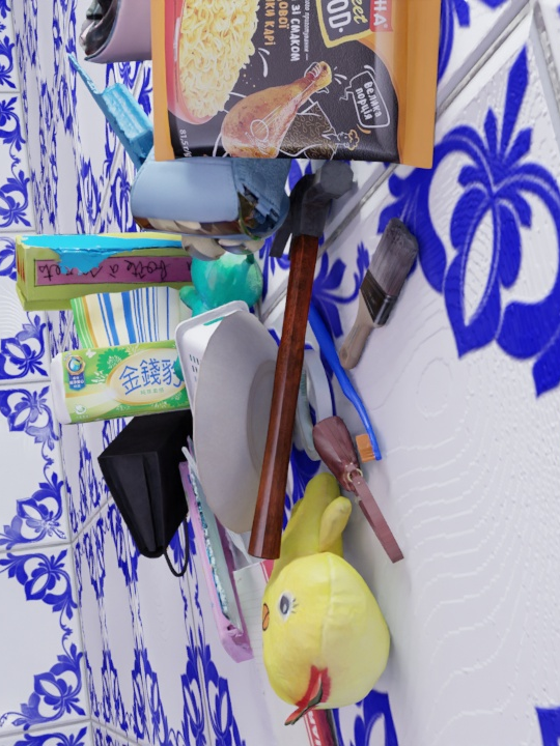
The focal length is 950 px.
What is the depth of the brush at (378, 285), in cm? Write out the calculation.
Edge pixels: (408, 227), (342, 366)
Real size across the view: about 11.0 cm
Size in the image = sqrt((408 - 342)^2 + (366 - 227)^2) = 154 px
Depth = focal length * real size / size in the image = 950 * 11.0 / 154 = 67.9 cm
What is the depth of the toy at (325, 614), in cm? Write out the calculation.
Edge pixels: (306, 488), (366, 696)
Real size across the view: about 16.9 cm
Size in the image = sqrt((366 - 306)^2 + (696 - 488)^2) = 216 px
Depth = focal length * real size / size in the image = 950 * 16.9 / 216 = 74.3 cm
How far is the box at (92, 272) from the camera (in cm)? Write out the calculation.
Edge pixels: (16, 273), (190, 268)
Real size across the view: about 20.5 cm
Size in the image = sqrt((190 - 16)^2 + (273 - 268)^2) = 174 px
Depth = focal length * real size / size in the image = 950 * 20.5 / 174 = 111.9 cm
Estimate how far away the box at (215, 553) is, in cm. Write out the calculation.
Edge pixels: (187, 447), (238, 662)
Real size across the view: about 24.3 cm
Size in the image = sqrt((238 - 187)^2 + (662 - 447)^2) = 221 px
Depth = focal length * real size / size in the image = 950 * 24.3 / 221 = 104.5 cm
